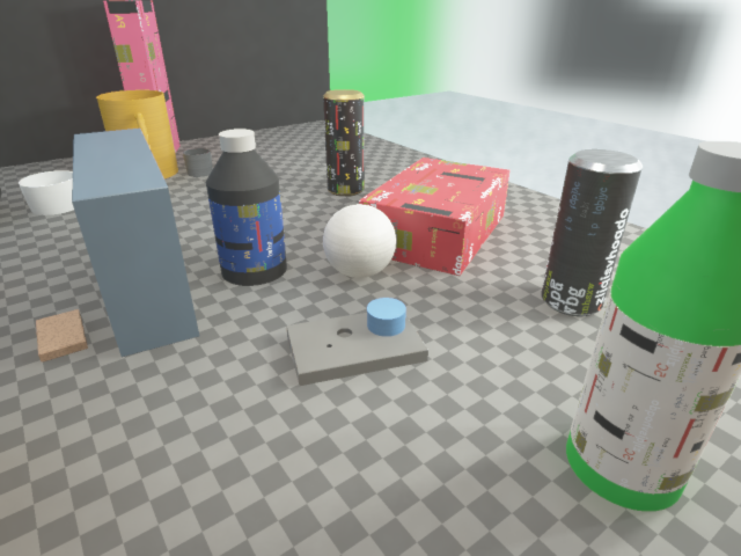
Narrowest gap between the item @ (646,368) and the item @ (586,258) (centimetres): 12.1cm
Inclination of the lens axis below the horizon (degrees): 30°
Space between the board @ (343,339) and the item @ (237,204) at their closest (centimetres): 9.1cm
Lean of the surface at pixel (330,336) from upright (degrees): 89°
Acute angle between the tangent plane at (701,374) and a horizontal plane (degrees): 90°
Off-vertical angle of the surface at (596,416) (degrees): 0°
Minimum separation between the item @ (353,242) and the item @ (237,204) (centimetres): 3.9cm
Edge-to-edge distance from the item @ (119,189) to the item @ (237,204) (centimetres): 3.8cm
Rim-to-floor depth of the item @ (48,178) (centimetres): 3.3cm
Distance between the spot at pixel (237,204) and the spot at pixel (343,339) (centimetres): 15.6cm
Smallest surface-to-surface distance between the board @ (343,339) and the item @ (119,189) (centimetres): 7.1cm
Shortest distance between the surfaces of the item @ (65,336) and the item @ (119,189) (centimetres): 2.3cm
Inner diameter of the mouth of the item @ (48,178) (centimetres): 6.1cm
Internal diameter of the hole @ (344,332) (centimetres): 1.2cm
